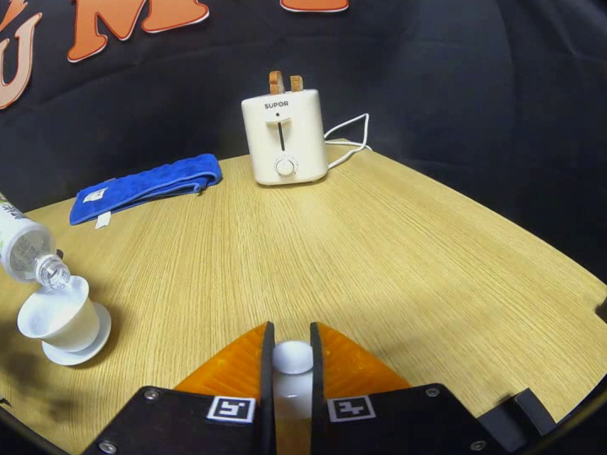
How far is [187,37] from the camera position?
16.55 inches

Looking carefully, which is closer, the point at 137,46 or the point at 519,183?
the point at 137,46

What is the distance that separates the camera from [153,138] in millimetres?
558

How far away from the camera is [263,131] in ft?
1.298

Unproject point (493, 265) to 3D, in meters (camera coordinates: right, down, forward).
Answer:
(0.176, 0.043, 0.203)

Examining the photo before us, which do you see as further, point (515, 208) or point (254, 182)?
point (515, 208)

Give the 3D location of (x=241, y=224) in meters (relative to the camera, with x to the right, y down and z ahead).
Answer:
(-0.082, -0.003, 0.349)

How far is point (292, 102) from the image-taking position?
0.368 m

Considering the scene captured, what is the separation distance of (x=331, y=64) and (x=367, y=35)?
0.148m

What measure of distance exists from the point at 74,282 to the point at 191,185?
1.142 ft

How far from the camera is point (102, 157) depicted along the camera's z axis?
1.764 feet

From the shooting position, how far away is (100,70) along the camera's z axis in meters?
0.394

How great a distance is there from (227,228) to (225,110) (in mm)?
402

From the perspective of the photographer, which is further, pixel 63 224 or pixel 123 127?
pixel 123 127

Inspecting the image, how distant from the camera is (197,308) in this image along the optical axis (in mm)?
212

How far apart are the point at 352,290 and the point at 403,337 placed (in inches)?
2.57

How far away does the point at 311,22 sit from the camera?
470 mm
